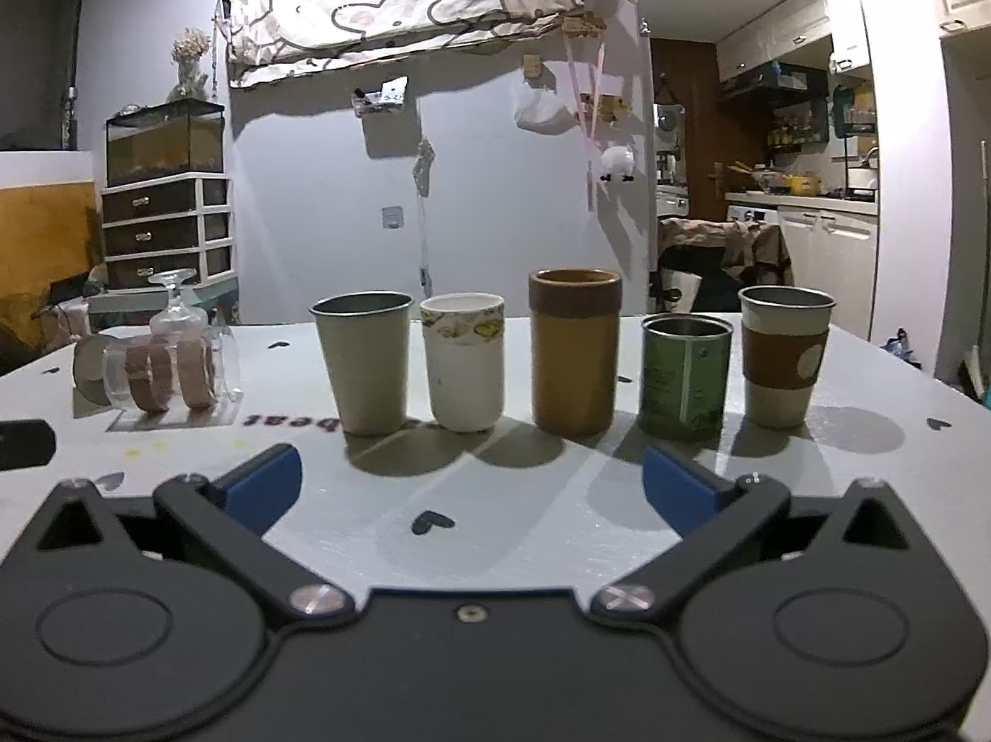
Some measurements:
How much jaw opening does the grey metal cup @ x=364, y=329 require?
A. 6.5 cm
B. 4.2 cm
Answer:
A
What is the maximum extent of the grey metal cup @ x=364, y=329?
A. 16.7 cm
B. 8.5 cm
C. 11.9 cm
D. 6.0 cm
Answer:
C
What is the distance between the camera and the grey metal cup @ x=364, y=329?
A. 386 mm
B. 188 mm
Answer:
A
